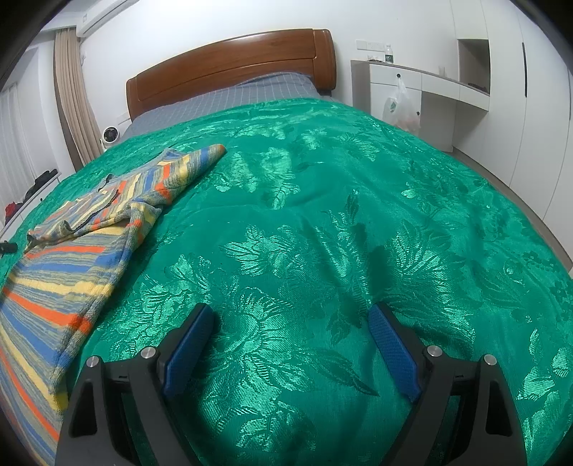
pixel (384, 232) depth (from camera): 12.0 cm.
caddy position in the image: Not in this picture.
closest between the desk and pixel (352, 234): Pixel (352, 234).
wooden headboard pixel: (233, 68)
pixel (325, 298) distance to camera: 10.1 cm.
